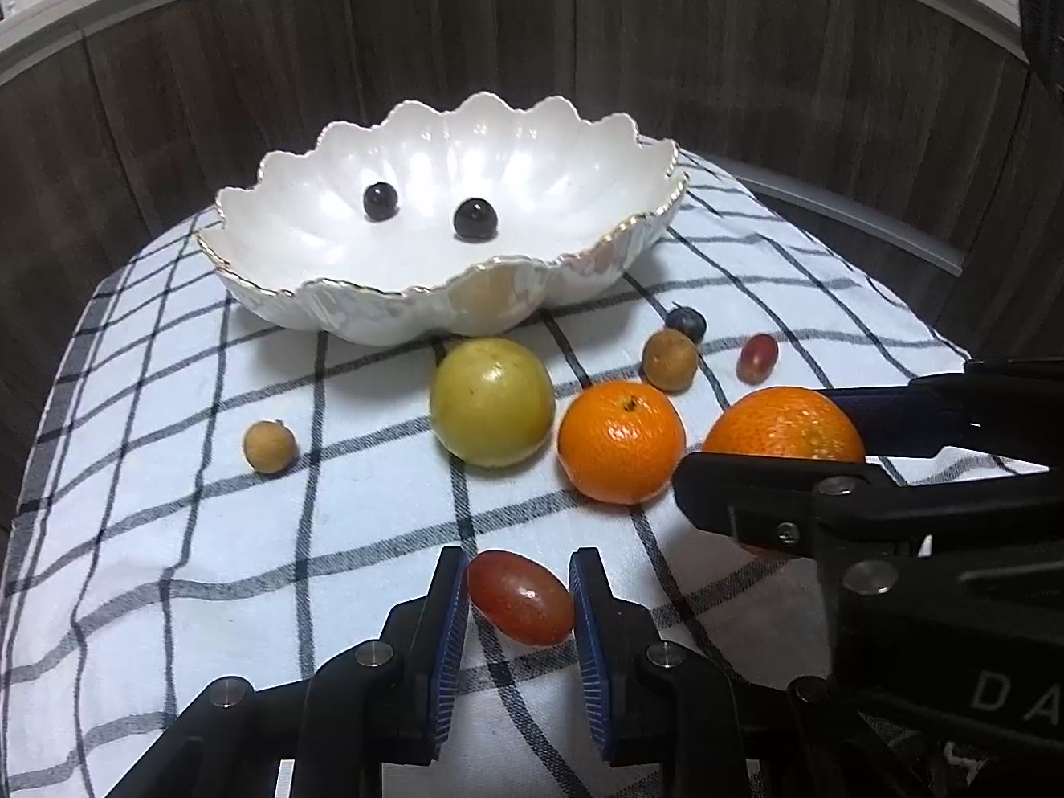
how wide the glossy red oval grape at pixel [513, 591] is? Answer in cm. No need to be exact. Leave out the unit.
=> 2
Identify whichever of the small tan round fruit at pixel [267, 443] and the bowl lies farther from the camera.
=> bowl
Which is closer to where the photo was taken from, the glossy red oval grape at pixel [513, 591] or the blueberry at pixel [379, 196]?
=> glossy red oval grape
